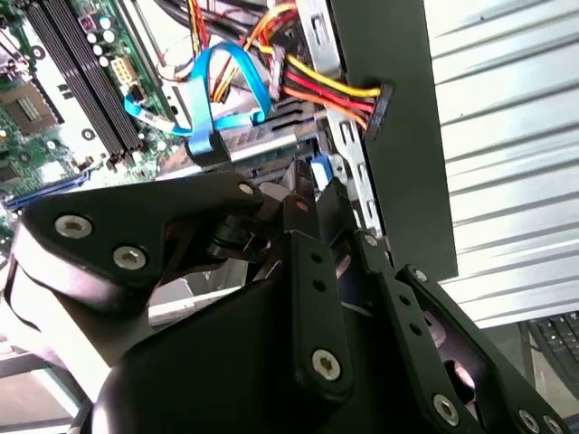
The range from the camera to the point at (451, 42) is 30.4 centimeters.
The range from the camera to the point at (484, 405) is 8.6 centimeters.
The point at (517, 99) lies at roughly 32.7 centimeters from the camera.
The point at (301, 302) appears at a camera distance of 7.6 centimeters.
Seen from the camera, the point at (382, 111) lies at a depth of 14.8 centimeters.
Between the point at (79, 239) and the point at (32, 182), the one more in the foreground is the point at (79, 239).
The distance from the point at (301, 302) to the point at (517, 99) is 35.0 centimeters.
